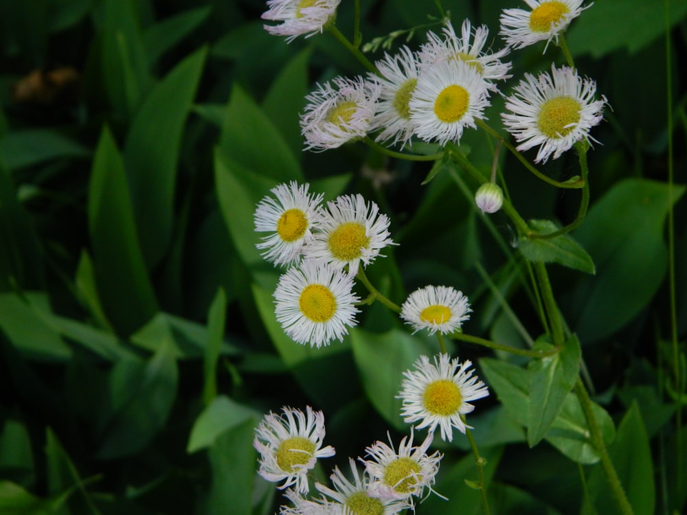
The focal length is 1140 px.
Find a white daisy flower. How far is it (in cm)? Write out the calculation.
Position in the image: (553, 111)
Edge pixels: (508, 130), (602, 96)
Size in the image = √((602 − 508)² + (130 − 96)²) = 100 px
Actual size ≈ 2.2 cm
Distance = focal length × actual size ÷ size in the image = 1140 × 2.2 ÷ 100 = 25.1 cm
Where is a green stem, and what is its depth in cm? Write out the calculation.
Position in the image: (503, 347)
Edge pixels: (450, 335), (557, 353)
Size in the image = √((557 − 450)² + (353 − 335)²) = 109 px
Actual size ≈ 2.5 cm
Distance = focal length × actual size ÷ size in the image = 1140 × 2.5 ÷ 109 = 26.1 cm
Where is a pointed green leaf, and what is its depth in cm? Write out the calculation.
Position in the image: (555, 248)
Edge pixels: (521, 237), (593, 266)
Size in the image = √((593 − 521)² + (266 − 237)²) = 78 px
Actual size ≈ 1.8 cm
Distance = focal length × actual size ÷ size in the image = 1140 × 1.8 ÷ 78 = 26.3 cm
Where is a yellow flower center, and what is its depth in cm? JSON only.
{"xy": [558, 117], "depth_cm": 24.2}
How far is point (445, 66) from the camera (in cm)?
24.5
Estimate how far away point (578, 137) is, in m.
0.238
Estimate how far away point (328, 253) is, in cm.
24.8
